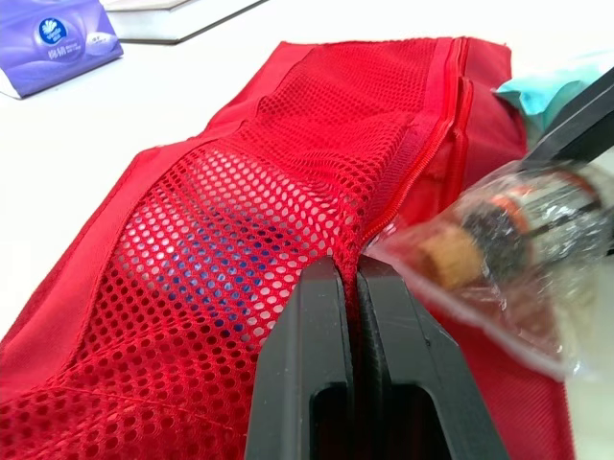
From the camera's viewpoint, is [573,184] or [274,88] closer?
[573,184]

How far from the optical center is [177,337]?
3.92 inches

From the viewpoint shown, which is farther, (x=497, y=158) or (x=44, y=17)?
(x=44, y=17)

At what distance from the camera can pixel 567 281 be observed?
0.12 metres

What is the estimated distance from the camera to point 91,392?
93 mm

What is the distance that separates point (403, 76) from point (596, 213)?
117 millimetres

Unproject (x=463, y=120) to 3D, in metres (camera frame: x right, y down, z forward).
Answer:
(0.067, -0.048, 0.163)

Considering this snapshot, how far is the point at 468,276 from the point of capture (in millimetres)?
111

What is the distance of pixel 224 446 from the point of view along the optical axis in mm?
78

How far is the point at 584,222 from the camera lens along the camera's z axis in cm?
11.5

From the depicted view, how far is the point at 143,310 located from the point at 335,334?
71 millimetres

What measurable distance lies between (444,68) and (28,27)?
37.1 cm

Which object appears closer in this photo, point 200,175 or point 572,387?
point 572,387

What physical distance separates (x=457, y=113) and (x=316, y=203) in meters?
0.09

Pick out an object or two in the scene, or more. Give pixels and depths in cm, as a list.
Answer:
- teal packet [542, 84]: 17.9 cm

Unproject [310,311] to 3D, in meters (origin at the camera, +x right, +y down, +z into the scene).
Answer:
(0.000, 0.014, 0.067)

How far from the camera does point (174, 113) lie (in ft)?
0.84

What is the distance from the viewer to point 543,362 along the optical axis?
104 millimetres
